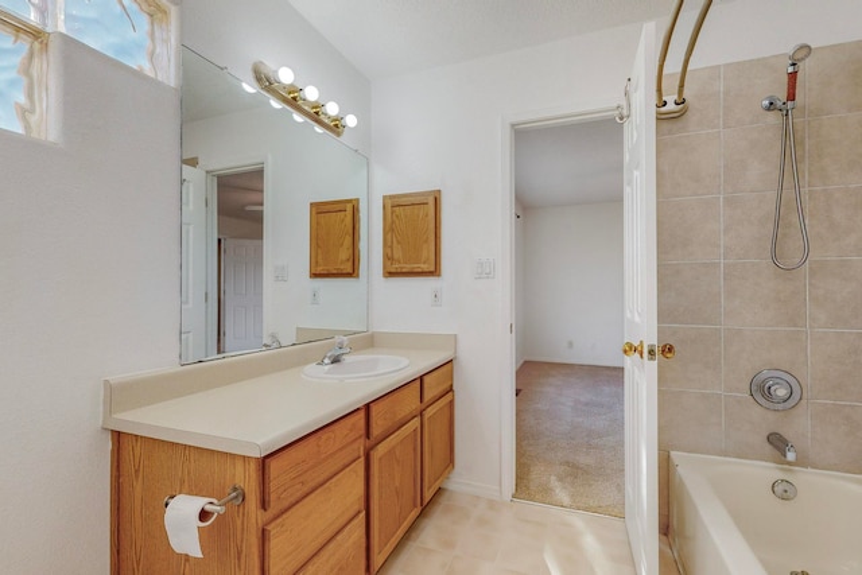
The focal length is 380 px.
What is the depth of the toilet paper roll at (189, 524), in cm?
81.3
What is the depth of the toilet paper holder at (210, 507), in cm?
87.5
